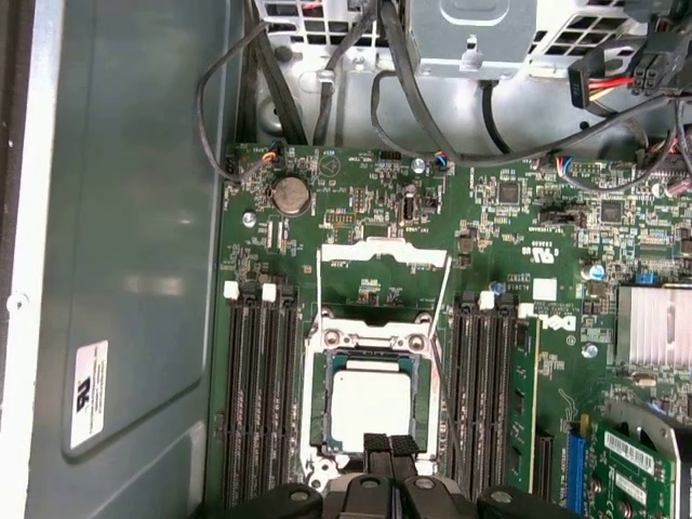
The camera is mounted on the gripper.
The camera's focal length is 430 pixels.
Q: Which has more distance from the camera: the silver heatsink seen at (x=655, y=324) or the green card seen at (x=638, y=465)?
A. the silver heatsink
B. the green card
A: A.
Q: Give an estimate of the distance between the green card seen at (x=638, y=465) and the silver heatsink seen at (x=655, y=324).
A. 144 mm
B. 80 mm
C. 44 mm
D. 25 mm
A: B.
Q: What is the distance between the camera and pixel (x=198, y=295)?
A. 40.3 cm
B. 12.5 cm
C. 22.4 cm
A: C.
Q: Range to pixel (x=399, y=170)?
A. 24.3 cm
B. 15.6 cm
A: A.
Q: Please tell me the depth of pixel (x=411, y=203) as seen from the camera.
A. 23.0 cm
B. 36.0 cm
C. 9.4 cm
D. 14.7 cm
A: A.
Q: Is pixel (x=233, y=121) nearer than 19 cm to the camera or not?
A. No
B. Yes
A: A.
